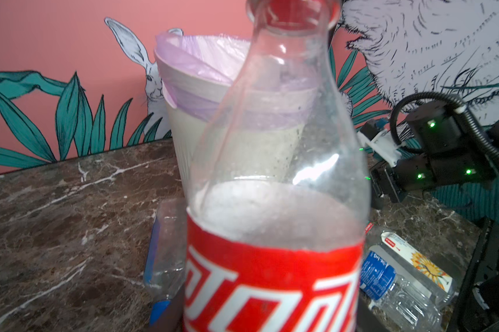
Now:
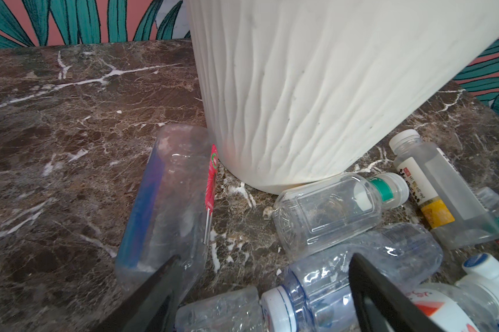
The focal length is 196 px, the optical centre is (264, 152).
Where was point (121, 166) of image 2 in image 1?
[131, 230]
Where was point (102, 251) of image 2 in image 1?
[126, 282]
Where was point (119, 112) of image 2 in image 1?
[125, 196]
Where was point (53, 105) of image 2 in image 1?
[80, 200]
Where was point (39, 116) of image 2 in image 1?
[72, 208]
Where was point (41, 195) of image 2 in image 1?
[82, 256]
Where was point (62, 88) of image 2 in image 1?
[85, 187]
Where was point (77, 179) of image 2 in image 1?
[104, 243]
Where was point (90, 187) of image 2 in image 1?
[113, 246]
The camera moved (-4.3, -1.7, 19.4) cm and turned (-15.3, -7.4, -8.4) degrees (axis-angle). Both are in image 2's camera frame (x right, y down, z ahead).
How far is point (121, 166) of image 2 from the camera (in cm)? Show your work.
Same point in image 1: (131, 230)
Lens distortion: small
Without the rotation = (131, 230) rotated by (15.3, 7.4, 8.4) degrees = (166, 155)
Disparity in x = 166 − 121 = 45 px
Pixels from centre = 166 − 264 = -98 px
Depth = (focal length × move right − pixels from centre × move ahead) / disparity = (196 × (-4.3) − (-98) × 19.4) / 45 = (-842.8 − (-1901.2)) / 45 = 1058.4 / 45 = 23.5 cm
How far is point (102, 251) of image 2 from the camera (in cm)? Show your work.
Same point in image 1: (126, 282)
Lens distortion: small, but non-square pixels can throw off triangulation
Estimated depth ≈ 18.6 cm
